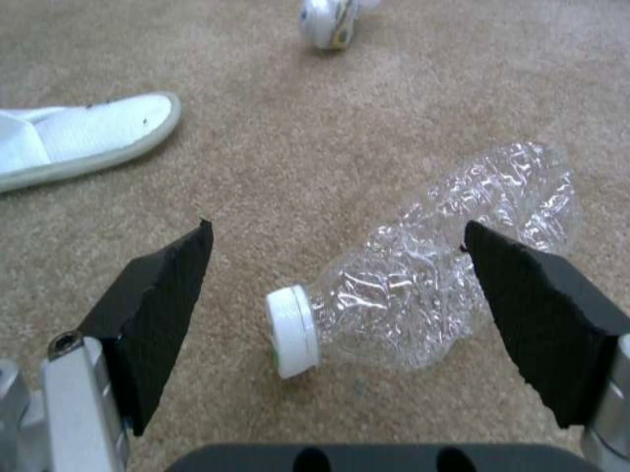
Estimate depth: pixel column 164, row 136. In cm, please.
30.2
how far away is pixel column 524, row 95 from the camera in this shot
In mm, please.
351
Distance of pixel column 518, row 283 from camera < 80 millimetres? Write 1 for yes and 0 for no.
0
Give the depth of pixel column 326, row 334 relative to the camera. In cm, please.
17.1
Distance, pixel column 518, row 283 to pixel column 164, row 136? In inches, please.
11.9
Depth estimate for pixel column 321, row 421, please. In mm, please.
164
